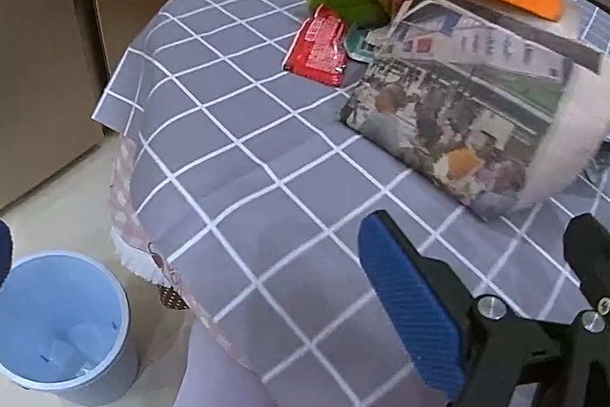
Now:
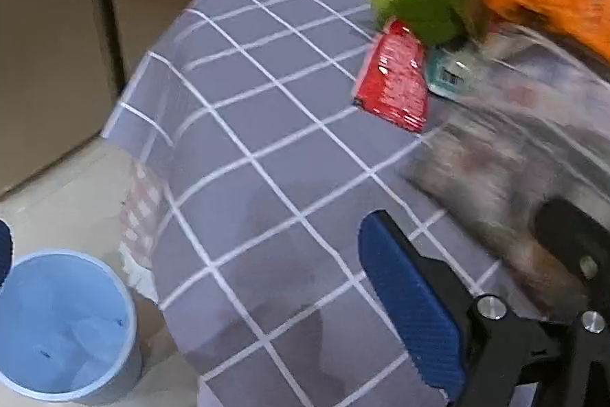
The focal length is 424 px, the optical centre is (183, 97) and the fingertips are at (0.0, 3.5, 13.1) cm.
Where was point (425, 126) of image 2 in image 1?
[344, 82]
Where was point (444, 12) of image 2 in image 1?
out of view
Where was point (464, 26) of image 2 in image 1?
[382, 7]
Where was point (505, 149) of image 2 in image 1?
[409, 87]
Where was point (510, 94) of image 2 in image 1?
[409, 44]
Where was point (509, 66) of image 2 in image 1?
[408, 23]
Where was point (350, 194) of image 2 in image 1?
[279, 129]
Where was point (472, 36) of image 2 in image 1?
[389, 12]
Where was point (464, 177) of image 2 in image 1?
[378, 112]
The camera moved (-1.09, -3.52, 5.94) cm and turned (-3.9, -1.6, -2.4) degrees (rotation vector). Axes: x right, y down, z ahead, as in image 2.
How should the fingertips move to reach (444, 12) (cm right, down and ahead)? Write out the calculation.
Match in image 1: out of view, so can't triangulate
Depth ~ 21.4 cm
Right of the camera ~ 15.6 cm
Down from the camera ~ -5.1 cm
Offset = (right, down, depth) - fingertips = (15.6, -5.1, 21.4) - (0.0, 3.5, 13.1) = (15.6, -8.6, 8.3) cm
Between the fingers? no
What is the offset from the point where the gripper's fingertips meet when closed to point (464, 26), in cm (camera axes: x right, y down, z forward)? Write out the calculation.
Match in image 1: (382, 7)
Lens distortion: too large to triangulate
Depth ~ 21.5 cm
Right of the camera ~ 17.2 cm
Down from the camera ~ -4.4 cm
Offset = (right, down, depth) - fingertips = (17.2, -4.4, 21.5) - (0.0, 3.5, 13.1) = (17.2, -7.9, 8.4) cm
Between the fingers? no
